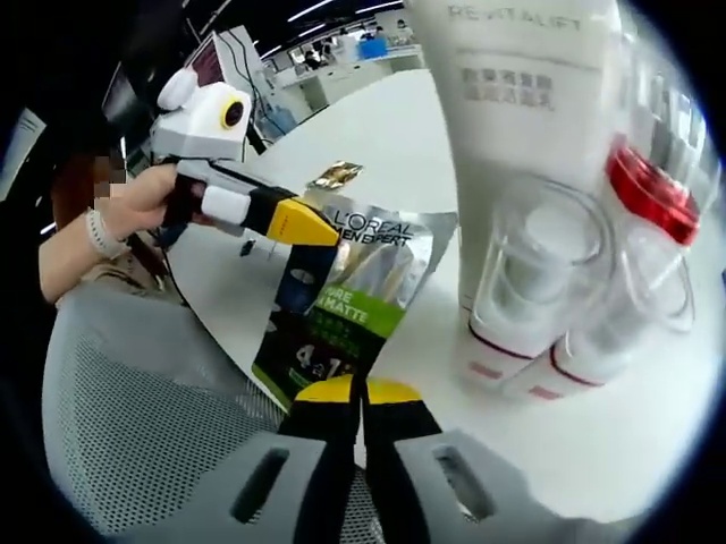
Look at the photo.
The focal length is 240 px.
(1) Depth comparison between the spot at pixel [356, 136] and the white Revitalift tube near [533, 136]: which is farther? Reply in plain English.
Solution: Depth comparison of the spot at pixel [356, 136] and the white Revitalift tube near [533, 136]: the farther is the spot at pixel [356, 136].
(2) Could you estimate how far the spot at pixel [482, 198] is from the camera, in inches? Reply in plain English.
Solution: The spot at pixel [482, 198] lies at roughly 2.4 in from the camera.
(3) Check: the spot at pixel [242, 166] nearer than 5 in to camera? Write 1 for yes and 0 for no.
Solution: 0
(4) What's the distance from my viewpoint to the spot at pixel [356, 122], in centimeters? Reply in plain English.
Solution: The range from the camera to the spot at pixel [356, 122] is 42.4 cm.
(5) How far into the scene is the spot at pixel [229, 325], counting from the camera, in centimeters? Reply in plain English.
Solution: The estimated depth of the spot at pixel [229, 325] from the camera is 20.7 cm.
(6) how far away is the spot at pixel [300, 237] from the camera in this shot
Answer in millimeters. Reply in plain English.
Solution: The spot at pixel [300, 237] sits 153 mm from the camera.
